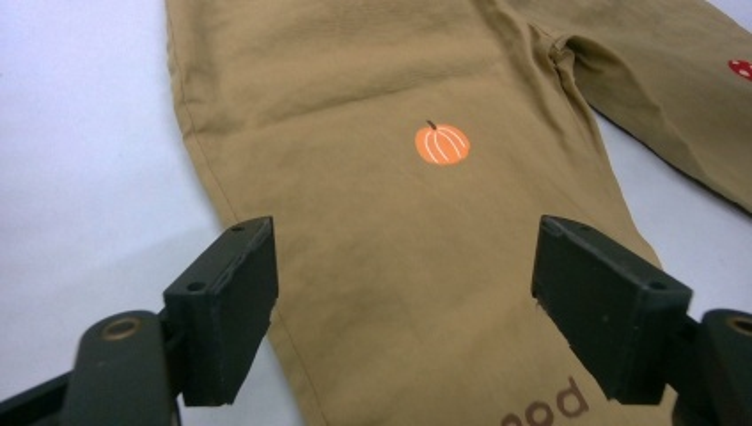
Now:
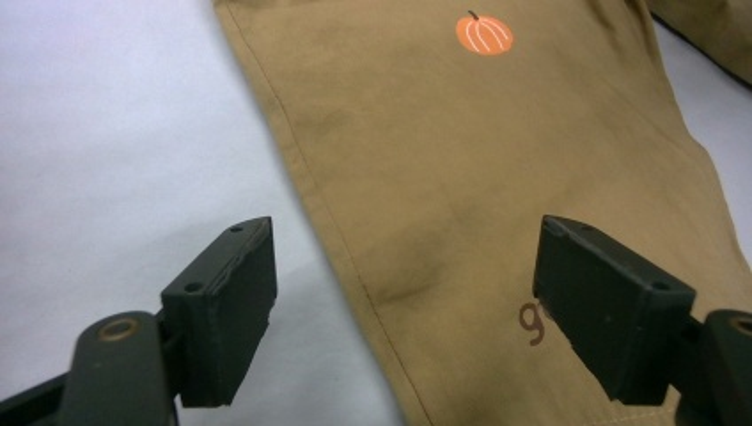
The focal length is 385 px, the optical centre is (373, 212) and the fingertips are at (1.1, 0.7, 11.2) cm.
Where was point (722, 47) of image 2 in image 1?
[662, 142]
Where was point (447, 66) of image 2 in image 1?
[407, 179]
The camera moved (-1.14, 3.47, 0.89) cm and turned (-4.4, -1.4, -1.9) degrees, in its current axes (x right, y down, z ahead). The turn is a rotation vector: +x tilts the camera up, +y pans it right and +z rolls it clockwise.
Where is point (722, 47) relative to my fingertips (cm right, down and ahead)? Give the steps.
Match in image 1: (662, 142)
Lens distortion: small
With the camera's turn undone = (662, 142) rotated by (4.4, 1.4, 1.9) degrees = (685, 120)
Parallax in y = 120 - 47 = 73 px
Pixels from centre = 120 - 212 = -92 px
Depth = (focal length * move down - pixels from centre * move ahead) / parallax = (385 * 3.47 - (-92) * 0.89) / 73 = (1335.95 - (-81.88)) / 73 = 1417.83 / 73 = 19.4 cm
Right of the camera = (x - centre x) * depth / focal length = (722 - 373) * 19.4 / 385 = 17.6 cm
Down from the camera = (y - centre y) * depth / focal length = (47 - 212) * 19.4 / 385 = -8.3 cm
From the fingertips = (right, down, depth) - fingertips = (17.6, -8.3, 19.4) - (1.1, 0.7, 11.2) = (16.5, -9.0, 8.2) cm
Between the fingers? no
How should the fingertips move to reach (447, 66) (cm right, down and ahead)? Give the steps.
Match in image 1: (407, 179)
Lens distortion: small
With the camera's turn undone = (407, 179) rotated by (4.4, 1.4, 1.9) degrees = (418, 150)
Parallax in y = 150 - 66 = 84 px
Pixels from centre = 150 - 212 = -62 px
Depth = (focal length * move down - pixels from centre * move ahead) / parallax = (385 * 3.47 - (-62) * 0.89) / 84 = (1335.95 - (-55.18)) / 84 = 1391.13 / 84 = 16.6 cm
Right of the camera = (x - centre x) * depth / focal length = (447 - 373) * 16.6 / 385 = 3.2 cm
Down from the camera = (y - centre y) * depth / focal length = (66 - 212) * 16.6 / 385 = -6.3 cm
From the fingertips = (right, down, depth) - fingertips = (3.2, -6.3, 16.6) - (1.1, 0.7, 11.2) = (2.1, -7.0, 5.4) cm
Between the fingers? no
